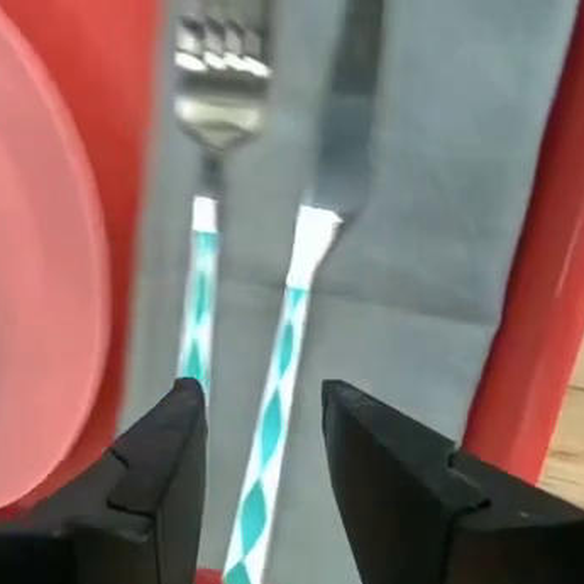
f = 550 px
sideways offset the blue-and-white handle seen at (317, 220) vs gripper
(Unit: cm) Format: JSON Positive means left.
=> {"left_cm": -2.0}
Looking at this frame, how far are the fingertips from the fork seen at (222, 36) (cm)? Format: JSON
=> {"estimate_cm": 11.9}
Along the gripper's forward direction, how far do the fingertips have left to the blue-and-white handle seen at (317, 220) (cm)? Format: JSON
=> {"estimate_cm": 7.6}
